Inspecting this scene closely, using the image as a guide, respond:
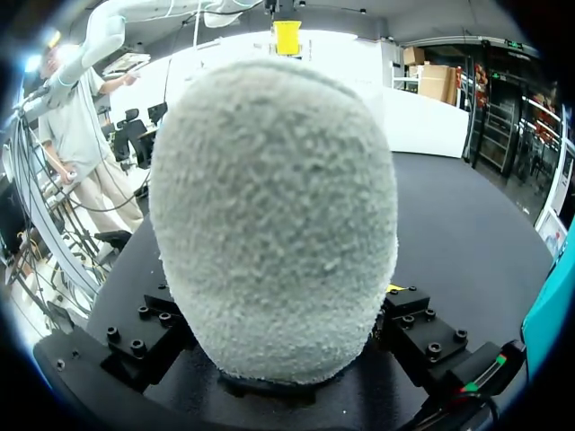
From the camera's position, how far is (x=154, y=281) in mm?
128

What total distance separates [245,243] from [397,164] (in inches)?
13.78

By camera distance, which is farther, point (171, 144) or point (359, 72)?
point (359, 72)

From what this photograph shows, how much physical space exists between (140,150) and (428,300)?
2375 mm

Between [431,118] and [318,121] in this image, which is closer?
[318,121]

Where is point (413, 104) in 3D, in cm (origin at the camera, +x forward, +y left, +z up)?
(29.3, -26.7, 23.0)

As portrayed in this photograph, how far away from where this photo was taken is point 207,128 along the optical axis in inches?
1.40

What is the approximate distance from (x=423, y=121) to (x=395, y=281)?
39.3 cm

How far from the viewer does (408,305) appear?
6.2 cm

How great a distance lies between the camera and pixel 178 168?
38 millimetres

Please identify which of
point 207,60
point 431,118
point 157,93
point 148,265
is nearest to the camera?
point 148,265

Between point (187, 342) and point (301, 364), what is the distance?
5.6 cm

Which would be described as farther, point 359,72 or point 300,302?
point 359,72

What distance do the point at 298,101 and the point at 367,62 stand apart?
502.0 centimetres

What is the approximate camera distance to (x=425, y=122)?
0.315 meters

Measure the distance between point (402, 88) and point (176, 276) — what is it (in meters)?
5.223

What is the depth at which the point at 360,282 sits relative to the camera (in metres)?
0.048

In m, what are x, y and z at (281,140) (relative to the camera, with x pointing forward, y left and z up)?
(0.037, 0.001, 0.015)

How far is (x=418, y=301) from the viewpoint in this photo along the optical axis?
6.2cm

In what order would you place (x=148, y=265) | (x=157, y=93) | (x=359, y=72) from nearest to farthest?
(x=148, y=265) < (x=157, y=93) < (x=359, y=72)

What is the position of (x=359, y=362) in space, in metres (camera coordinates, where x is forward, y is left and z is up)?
(0.079, -0.041, -0.087)

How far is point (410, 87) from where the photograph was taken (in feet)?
9.876

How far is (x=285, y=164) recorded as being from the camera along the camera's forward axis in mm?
38
